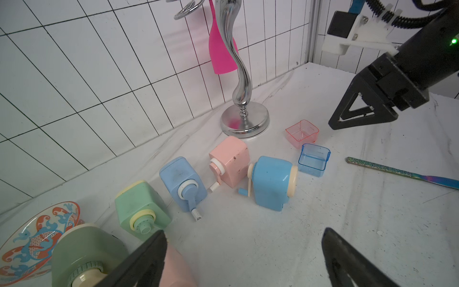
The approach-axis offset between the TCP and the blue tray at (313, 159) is 23.5 centimetres.
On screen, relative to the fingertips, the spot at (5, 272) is lower.
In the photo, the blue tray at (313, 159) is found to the right of the gripper.
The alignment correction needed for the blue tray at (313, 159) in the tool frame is 16.5 centimetres right and 9.8 centimetres down.
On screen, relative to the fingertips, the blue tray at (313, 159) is higher.
